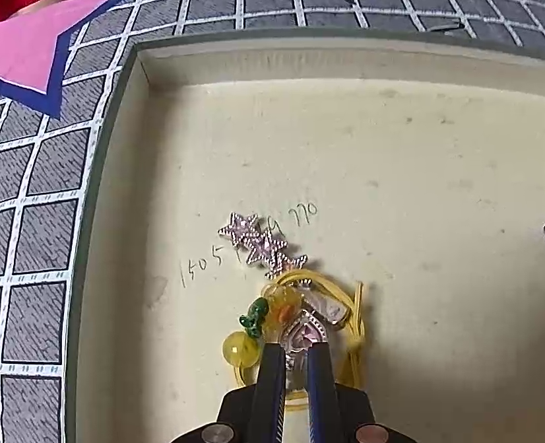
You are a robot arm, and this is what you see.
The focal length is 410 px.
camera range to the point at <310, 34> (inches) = 7
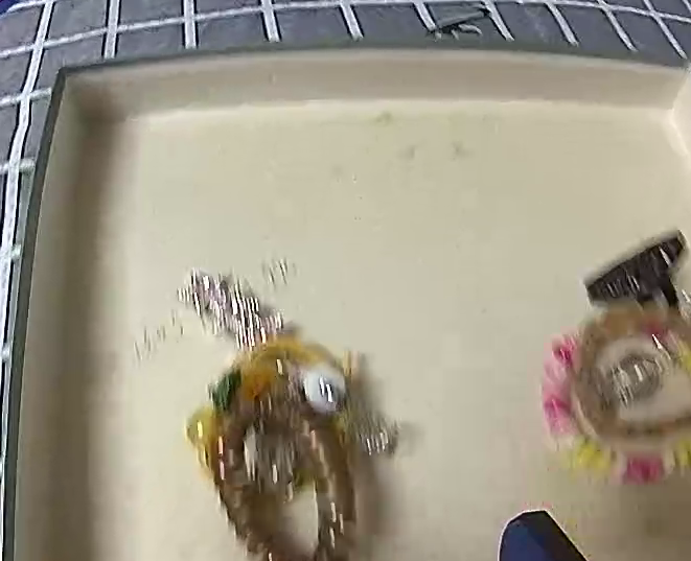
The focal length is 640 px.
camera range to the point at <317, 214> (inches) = 9
